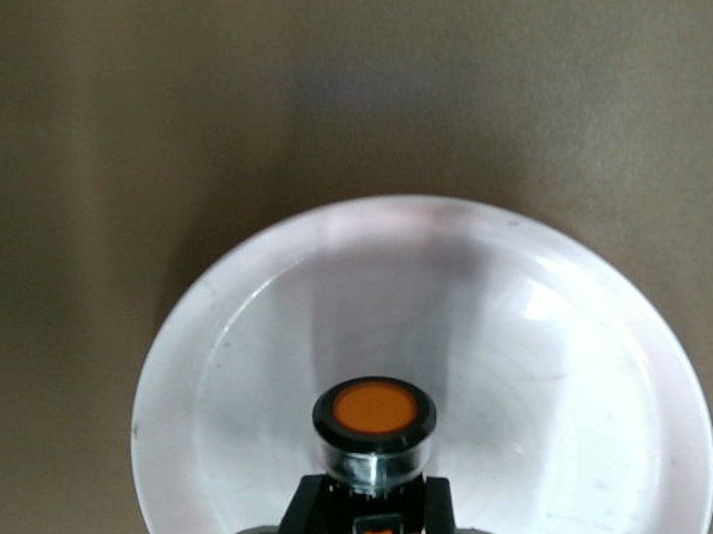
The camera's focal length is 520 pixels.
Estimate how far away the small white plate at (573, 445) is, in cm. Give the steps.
Physical size: about 17.2 cm
Edges: (147, 360), (709, 424)
Size in the image = sqrt((709 - 147)^2 + (424 - 360)^2) = 566 px
Depth = focal length * physical size / size in the image = 520 * 17.2 / 566 = 15.8 cm
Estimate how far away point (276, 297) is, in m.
0.17
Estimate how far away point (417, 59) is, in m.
0.15
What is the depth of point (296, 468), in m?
0.18
